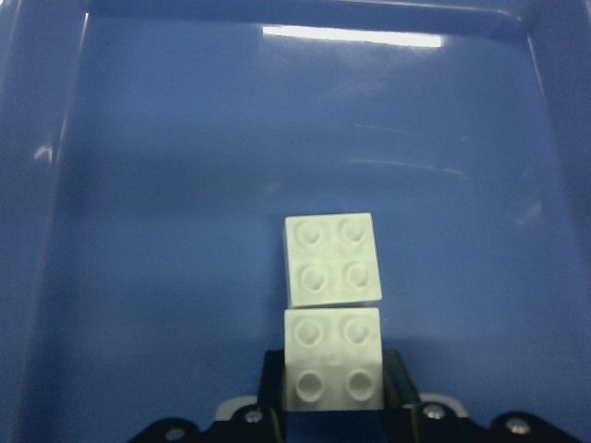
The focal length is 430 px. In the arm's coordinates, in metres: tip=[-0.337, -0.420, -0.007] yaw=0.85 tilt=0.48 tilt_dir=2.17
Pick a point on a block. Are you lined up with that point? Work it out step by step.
Block: at (333, 345)
Where the gripper would land: (331, 376)
Error right in the image: about -0.003 m
Error up in the image: about 0.009 m
Image right, in the arm's axes = (cos(yaw), sin(yaw)) = (cos(0.85), sin(0.85)) = (0.660, 0.751)
Image up, in the arm's axes = (-sin(yaw), cos(yaw)) = (-0.751, 0.660)
Move = error right * image right + error up * image up = -0.003 * (0.660, 0.751) + 0.009 * (-0.751, 0.660) = (-0.009, 0.004) m
Goal = tip + move = (-0.337, -0.420) + (-0.009, 0.004) = (-0.346, -0.416) m
Distance to move = sqrt((-0.009)^2 + 0.004^2) = 0.010 m
Lined up (within 0.02 m)? 0.010 < 0.02, so yes
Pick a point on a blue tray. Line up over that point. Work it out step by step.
Blue tray: at (169, 126)
Where the gripper would land: (331, 376)
Error right in the image: about -0.067 m
Error up in the image: about 0.100 m
Image right, in the arm's axes = (cos(yaw), sin(yaw)) = (cos(0.85), sin(0.85)) = (0.660, 0.751)
Image up, in the arm's axes = (-sin(yaw), cos(yaw)) = (-0.751, 0.660)
Move = error right * image right + error up * image up = -0.067 * (0.660, 0.751) + 0.100 * (-0.751, 0.660) = (-0.119, 0.016) m
Goal = tip + move = (-0.337, -0.420) + (-0.119, 0.016) = (-0.456, -0.404) m
Distance to move = sqrt((-0.119)^2 + 0.016^2) = 0.120 m
Already lined up (within 0.02 m)? 0.120 >= 0.02, so no
